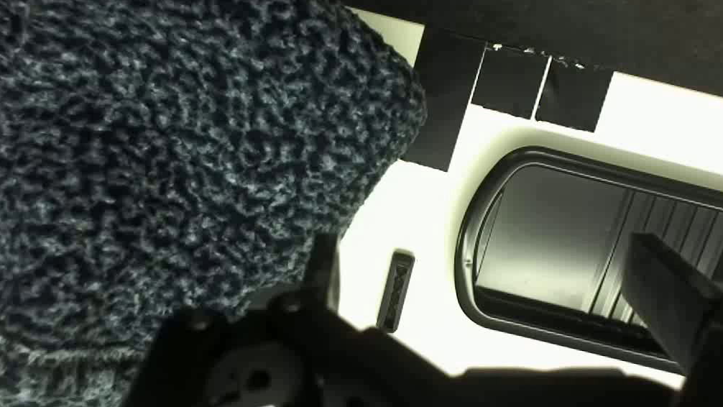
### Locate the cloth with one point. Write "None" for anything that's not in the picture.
(167,141)

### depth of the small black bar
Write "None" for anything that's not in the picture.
About 0.436m from the camera.

